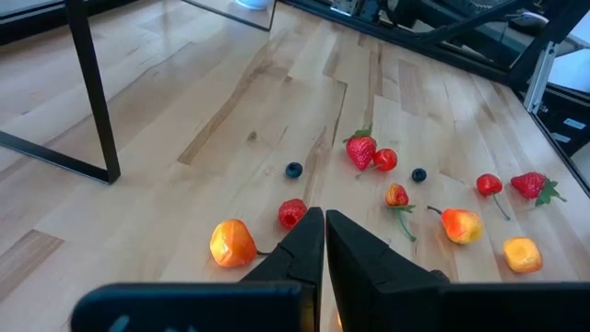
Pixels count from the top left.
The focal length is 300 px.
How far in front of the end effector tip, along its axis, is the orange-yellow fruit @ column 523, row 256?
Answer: Approximately 0.128 metres
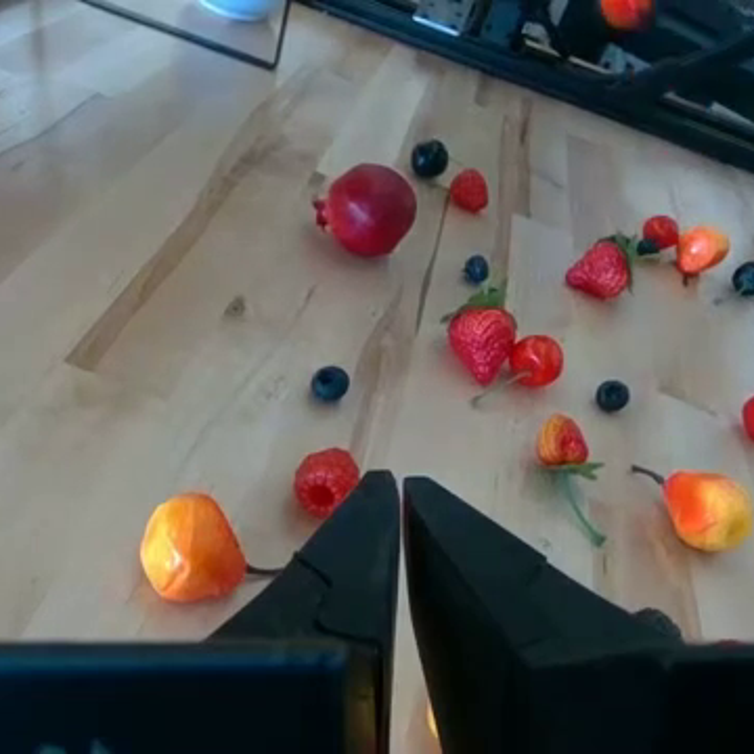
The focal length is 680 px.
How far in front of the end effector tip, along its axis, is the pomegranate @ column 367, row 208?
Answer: Approximately 0.274 metres
